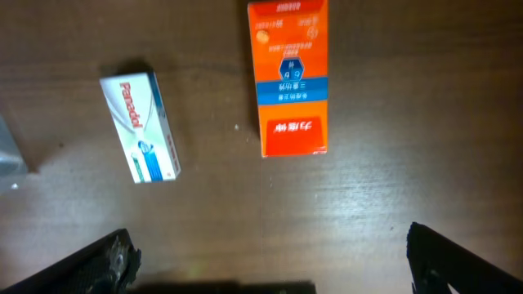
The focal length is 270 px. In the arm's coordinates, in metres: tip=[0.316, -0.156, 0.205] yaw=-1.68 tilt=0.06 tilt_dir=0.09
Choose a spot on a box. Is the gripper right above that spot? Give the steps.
Box: pixel (131, 92)
Going straight down, the gripper lands at: (262, 116)
Error right in the image ≈ -0.134 m
Error up in the image ≈ 0.020 m
Image right, in the arm's axes = (cos(yaw), sin(yaw)) = (cos(-1.68), sin(-1.68)) = (-0.109, -0.994)
Image up, in the arm's axes = (-sin(yaw), cos(yaw)) = (0.994, -0.109)
Move = error right * image right + error up * image up = -0.134 * (-0.109, -0.994) + 0.020 * (0.994, -0.109) = (0.034, 0.131) m
Goal = tip + move = (0.316, -0.156) + (0.034, 0.131) = (0.350, -0.025) m
Distance to move = sqrt(0.034^2 + 0.131^2) = 0.135 m
Lined up (within 0.02 m)? 0.135 >= 0.02, so no
